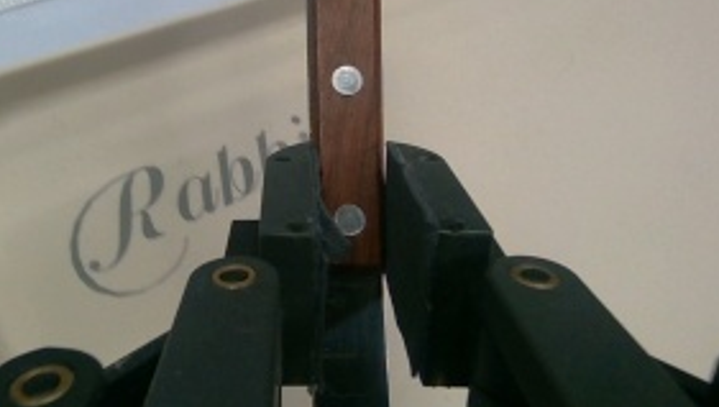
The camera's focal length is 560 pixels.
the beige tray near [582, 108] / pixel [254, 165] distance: 0.131 meters
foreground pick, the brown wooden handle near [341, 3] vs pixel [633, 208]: The brown wooden handle near [341, 3]
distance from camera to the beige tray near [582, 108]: 0.219 meters
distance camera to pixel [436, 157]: 0.102 meters
